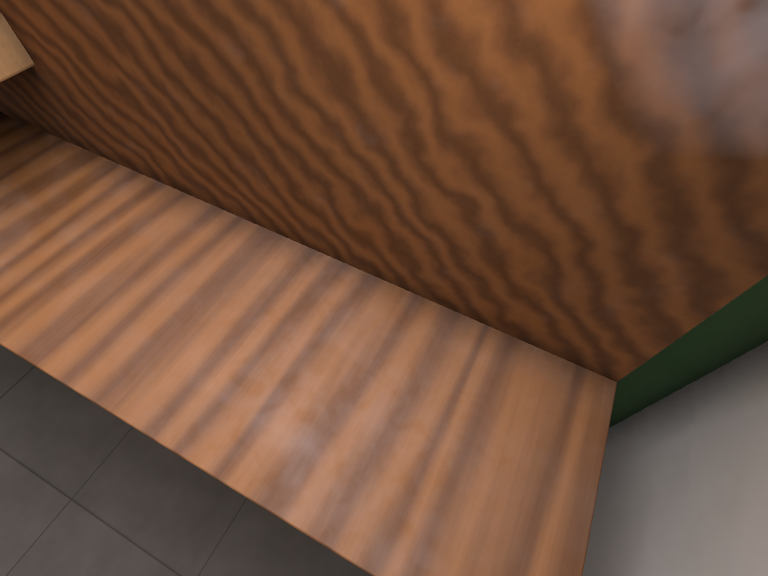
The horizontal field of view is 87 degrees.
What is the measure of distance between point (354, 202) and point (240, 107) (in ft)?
0.476

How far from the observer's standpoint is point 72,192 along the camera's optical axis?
581 mm

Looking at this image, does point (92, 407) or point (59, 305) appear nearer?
point (59, 305)

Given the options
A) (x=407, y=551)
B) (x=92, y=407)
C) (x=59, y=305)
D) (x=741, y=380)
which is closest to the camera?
(x=407, y=551)

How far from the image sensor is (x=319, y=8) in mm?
291

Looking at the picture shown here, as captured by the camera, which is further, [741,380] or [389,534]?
[741,380]

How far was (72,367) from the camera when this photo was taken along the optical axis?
0.437m

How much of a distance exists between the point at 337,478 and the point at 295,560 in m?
1.114

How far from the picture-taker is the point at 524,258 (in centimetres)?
38.0

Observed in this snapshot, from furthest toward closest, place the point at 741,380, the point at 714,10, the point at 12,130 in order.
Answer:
the point at 12,130 → the point at 741,380 → the point at 714,10

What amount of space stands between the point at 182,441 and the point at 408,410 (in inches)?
8.93

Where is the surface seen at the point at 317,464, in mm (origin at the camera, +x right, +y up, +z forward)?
(-64, -171, 393)

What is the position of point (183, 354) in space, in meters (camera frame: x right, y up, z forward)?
(-0.222, -0.074, 0.451)

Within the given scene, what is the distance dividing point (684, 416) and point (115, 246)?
29.23 inches

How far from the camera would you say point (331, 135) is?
377 millimetres

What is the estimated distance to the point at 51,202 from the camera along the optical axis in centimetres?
56.9

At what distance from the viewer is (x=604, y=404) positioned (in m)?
0.440

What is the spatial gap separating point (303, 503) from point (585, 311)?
1.059ft

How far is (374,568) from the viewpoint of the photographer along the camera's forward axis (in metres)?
0.349

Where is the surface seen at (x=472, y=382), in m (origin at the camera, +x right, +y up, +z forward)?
(0.097, -0.104, 0.447)

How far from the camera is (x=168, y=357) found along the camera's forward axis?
0.448 m

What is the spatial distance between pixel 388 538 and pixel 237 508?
118.8cm

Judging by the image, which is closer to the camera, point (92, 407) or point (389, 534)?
point (389, 534)
